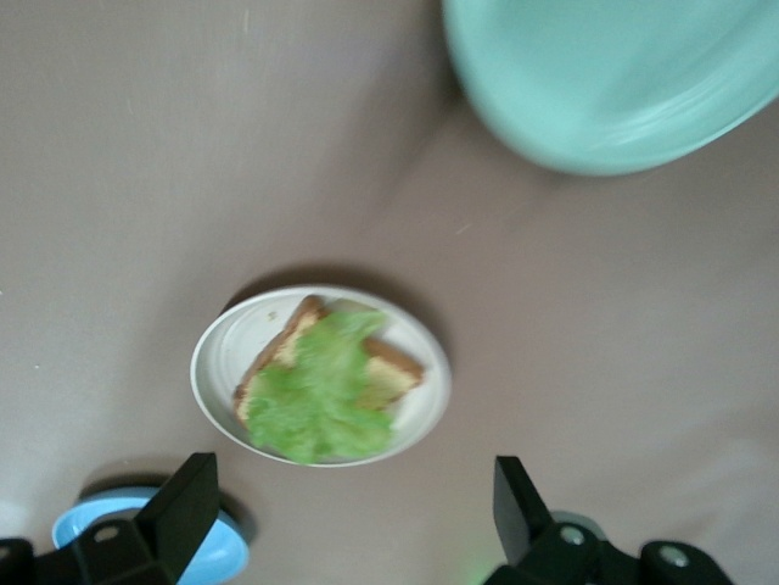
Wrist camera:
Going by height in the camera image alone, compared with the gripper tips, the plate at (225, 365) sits higher.
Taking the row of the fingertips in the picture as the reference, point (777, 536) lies below it.
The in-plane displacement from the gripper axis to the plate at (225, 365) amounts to 12.2 centimetres left and 2.2 centimetres down.
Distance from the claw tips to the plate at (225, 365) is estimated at 25.0 centimetres.
